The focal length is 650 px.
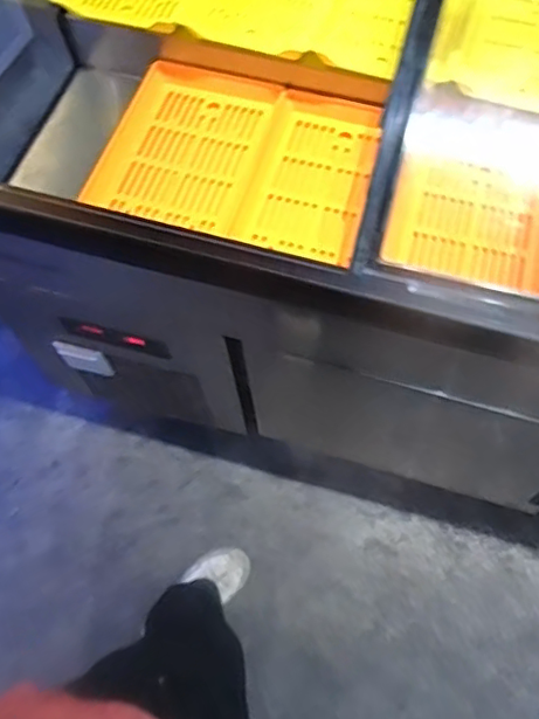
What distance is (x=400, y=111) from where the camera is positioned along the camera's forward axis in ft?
2.311

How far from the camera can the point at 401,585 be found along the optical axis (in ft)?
3.988

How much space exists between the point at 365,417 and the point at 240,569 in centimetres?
37.0

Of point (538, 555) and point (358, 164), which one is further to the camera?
point (538, 555)

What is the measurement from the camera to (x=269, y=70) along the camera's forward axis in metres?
0.944

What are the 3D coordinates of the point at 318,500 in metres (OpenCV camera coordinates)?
(0.099, 0.281, 1.301)

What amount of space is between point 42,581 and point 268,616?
0.438 meters

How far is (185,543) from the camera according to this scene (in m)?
1.289

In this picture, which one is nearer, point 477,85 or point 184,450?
point 477,85

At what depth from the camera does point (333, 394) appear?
115.5 centimetres

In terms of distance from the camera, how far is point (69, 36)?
102.4 centimetres

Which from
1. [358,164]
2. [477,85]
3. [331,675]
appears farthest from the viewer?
[331,675]

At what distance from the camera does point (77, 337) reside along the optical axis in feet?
3.487

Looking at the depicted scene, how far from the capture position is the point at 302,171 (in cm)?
93.3

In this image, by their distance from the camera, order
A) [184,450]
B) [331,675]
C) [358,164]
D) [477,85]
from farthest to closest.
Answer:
[184,450] → [331,675] → [358,164] → [477,85]

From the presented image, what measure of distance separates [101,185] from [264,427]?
564mm

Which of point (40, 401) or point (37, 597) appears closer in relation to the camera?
point (37, 597)

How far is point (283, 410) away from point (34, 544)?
55.8 cm

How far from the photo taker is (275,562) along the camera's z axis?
1.254 metres

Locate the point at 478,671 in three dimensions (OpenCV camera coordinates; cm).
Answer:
(37.5, 55.7, 115.5)

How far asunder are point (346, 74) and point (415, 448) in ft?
2.111

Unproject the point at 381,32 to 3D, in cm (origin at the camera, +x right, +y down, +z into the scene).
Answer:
(16.1, -46.8, 91.4)

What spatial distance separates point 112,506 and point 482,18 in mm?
1084
